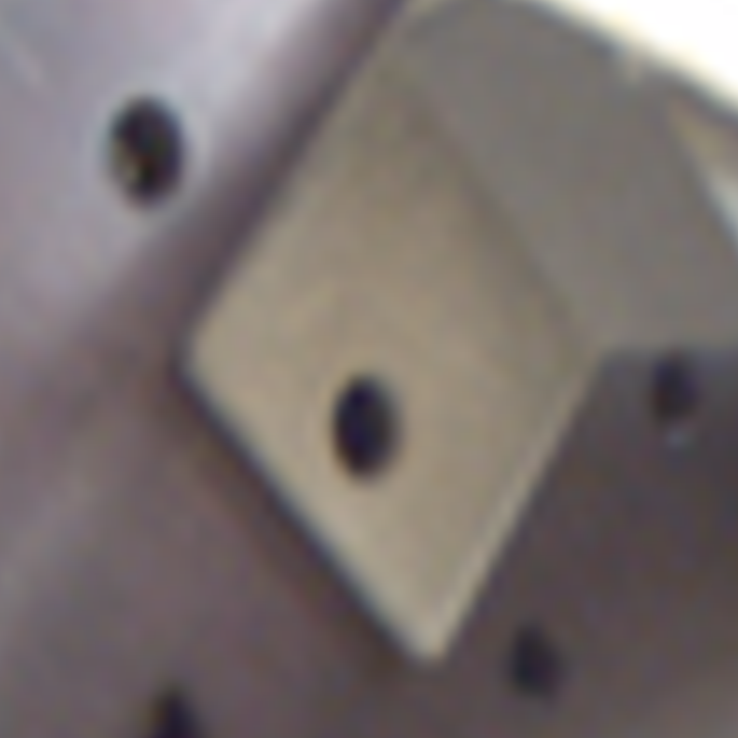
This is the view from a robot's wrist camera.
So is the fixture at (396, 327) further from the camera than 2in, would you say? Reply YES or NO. YES
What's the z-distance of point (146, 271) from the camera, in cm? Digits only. 11.6
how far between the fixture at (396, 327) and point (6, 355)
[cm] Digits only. 3.2
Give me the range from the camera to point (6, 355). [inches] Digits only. 4.4
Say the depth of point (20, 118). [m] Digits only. 0.112
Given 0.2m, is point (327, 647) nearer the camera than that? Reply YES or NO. YES
